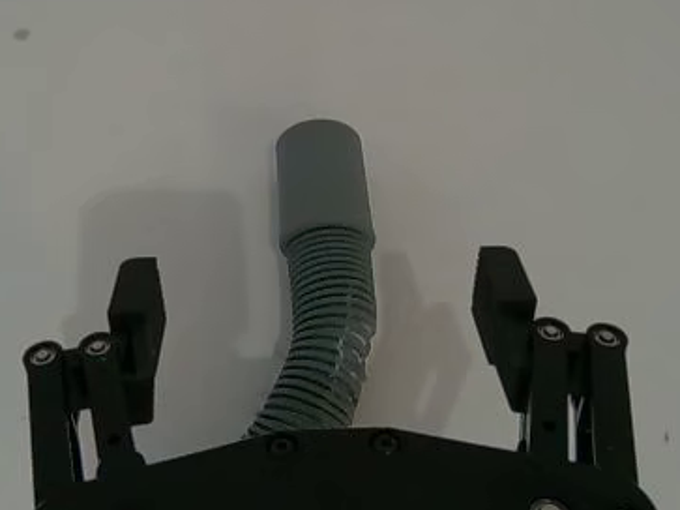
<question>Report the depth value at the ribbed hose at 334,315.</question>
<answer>19.4 cm</answer>
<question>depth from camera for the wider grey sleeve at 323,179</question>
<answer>21.4 cm</answer>
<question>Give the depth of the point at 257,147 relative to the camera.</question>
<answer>24.8 cm</answer>
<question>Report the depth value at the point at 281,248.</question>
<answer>21.5 cm</answer>
